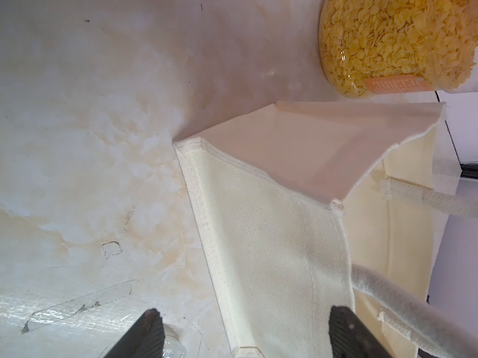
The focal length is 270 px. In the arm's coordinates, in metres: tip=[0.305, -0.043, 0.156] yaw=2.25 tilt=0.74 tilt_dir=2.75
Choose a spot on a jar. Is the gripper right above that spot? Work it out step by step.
Jar: at (408, 22)
Where the gripper would land: (126, 226)
Error right in the image ≈ 0.221 m
Error up in the image ≈ 0.159 m
Image right, in the arm's axes = (cos(yaw), sin(yaw)) = (cos(2.25), sin(2.25)) = (-0.628, 0.778)
Image up, in the arm's axes = (-sin(yaw), cos(yaw)) = (-0.778, -0.628)
Move = error right * image right + error up * image up = 0.221 * (-0.628, 0.778) + 0.159 * (-0.778, -0.628) = (-0.262, 0.072) m
New position = tip + move = (0.305, -0.043) + (-0.262, 0.072) = (0.043, 0.029) m
Distance to move = sqrt((-0.262)^2 + 0.072^2) = 0.272 m
Lined up (within 0.02 m)? 0.272 >= 0.02, so no
